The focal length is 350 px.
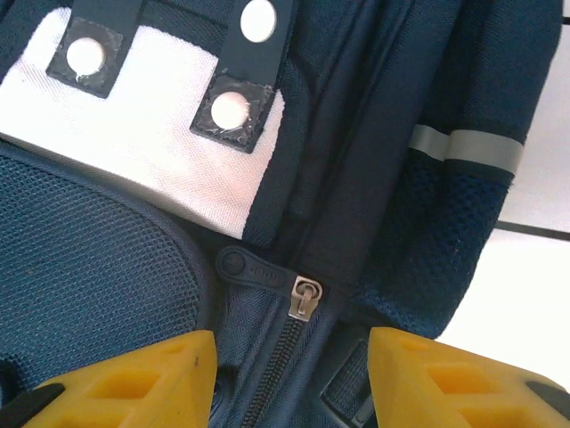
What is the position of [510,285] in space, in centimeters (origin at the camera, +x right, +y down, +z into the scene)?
(10.3, 3.1, 15.8)

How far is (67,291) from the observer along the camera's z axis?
118 mm

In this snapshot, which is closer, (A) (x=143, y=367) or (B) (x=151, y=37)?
(A) (x=143, y=367)

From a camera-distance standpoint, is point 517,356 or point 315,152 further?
point 517,356

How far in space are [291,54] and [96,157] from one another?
0.079 m

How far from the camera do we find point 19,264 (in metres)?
0.120

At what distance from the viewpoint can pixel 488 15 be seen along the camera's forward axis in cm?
11.8

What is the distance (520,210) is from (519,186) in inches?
0.44

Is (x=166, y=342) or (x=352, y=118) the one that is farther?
(x=352, y=118)

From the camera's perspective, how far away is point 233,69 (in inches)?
4.85

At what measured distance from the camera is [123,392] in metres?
0.072

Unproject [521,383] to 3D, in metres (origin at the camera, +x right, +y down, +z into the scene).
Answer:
(0.042, 0.029, 0.062)

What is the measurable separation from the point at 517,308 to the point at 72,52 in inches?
8.34

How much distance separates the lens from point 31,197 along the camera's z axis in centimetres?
12.2

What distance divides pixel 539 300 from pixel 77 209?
193 mm

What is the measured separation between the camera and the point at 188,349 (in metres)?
0.077

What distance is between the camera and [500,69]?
114 millimetres
